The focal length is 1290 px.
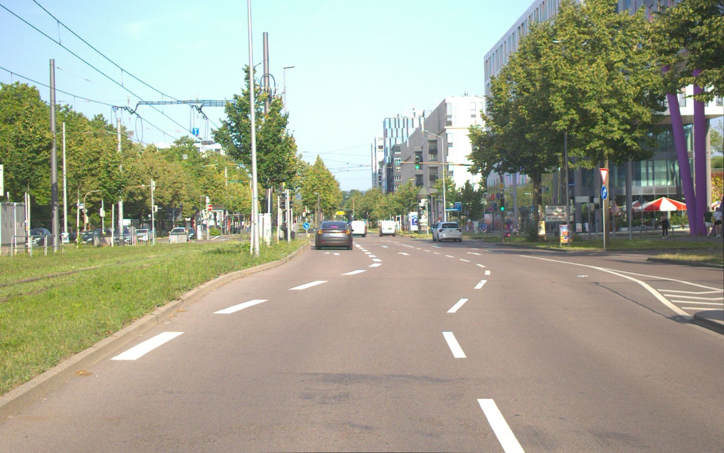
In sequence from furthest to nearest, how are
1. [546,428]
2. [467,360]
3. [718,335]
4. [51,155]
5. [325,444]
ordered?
[51,155]
[718,335]
[467,360]
[546,428]
[325,444]

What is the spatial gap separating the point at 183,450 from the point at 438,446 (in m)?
1.64

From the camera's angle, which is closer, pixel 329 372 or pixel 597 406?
pixel 597 406

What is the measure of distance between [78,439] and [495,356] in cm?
619

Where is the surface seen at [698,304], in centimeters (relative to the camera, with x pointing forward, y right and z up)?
(2093, 548, -132)

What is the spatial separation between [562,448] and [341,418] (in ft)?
6.08

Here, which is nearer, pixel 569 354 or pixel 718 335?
pixel 569 354

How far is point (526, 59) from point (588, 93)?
20.2 metres

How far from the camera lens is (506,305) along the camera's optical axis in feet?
68.1

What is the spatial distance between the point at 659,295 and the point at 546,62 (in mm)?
46335

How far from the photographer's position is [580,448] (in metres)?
8.33

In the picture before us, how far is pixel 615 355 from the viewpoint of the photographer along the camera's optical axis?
13.5 metres

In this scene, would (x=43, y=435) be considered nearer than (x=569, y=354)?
Yes

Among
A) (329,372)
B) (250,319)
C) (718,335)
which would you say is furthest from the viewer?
(250,319)

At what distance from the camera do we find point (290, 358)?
43.6 ft

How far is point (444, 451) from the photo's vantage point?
26.7ft

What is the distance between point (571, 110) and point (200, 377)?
47361 mm

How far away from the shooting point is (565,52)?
56966 millimetres

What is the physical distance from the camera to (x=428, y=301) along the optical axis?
21.6 m

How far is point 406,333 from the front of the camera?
1608 centimetres

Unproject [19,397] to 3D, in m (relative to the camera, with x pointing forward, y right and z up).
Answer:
(9.67, -2.54, -1.30)

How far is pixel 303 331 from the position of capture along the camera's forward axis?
1634cm

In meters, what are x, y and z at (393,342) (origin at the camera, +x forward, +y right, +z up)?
(15.04, 0.39, -1.39)
